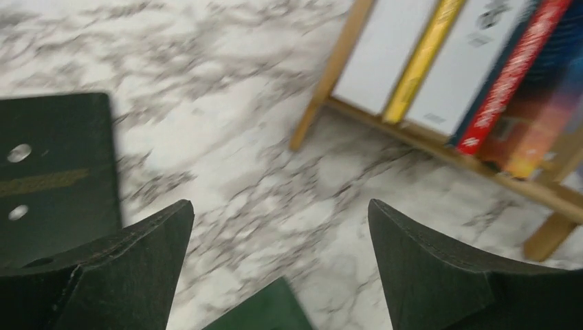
### The gripper tips — how far from the dark green book at pixel (59, 197)?
Estimated at 24.6 cm.

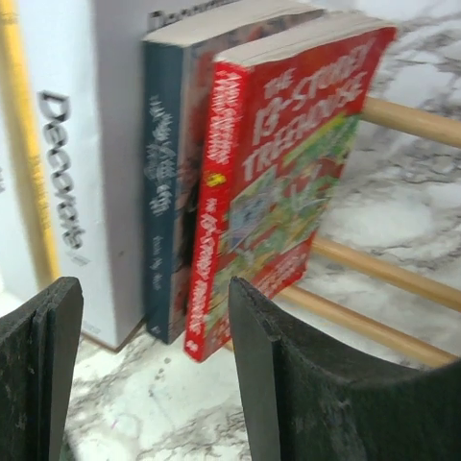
### The gripper tips — how far from the book at pixel (292, 77)?
Estimated at 10.8 cm.

